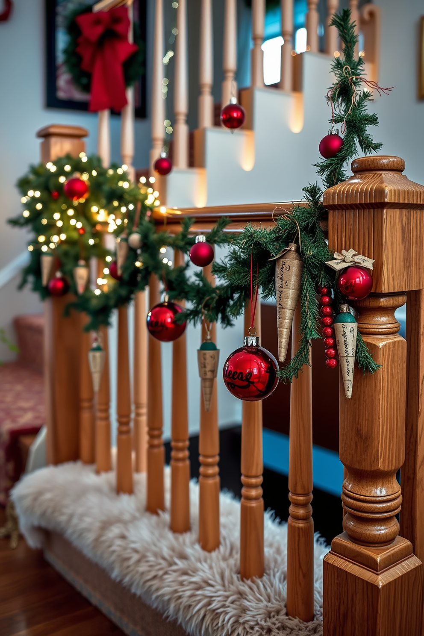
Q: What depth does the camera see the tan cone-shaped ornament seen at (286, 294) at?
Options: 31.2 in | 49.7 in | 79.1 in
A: 49.7 in
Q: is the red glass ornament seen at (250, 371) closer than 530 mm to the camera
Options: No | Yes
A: No
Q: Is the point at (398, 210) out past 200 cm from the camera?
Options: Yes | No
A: No
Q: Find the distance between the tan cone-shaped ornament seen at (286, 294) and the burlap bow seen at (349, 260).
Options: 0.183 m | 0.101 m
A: 0.101 m
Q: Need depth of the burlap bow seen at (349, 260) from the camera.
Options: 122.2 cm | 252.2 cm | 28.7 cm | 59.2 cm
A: 122.2 cm
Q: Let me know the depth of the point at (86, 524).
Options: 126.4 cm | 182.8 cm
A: 182.8 cm
